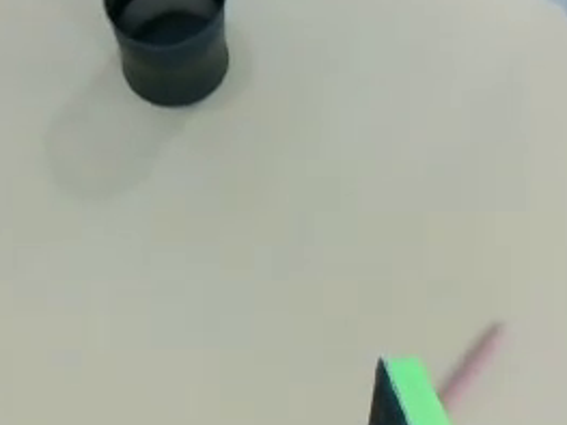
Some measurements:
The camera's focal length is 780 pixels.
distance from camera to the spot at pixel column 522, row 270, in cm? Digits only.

55.7

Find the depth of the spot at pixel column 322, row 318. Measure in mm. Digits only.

541

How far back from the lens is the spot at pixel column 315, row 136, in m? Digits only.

0.576

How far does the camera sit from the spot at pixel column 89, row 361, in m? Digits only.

0.525

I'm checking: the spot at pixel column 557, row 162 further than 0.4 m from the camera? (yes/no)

Yes.

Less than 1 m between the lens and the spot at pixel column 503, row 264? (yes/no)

Yes.

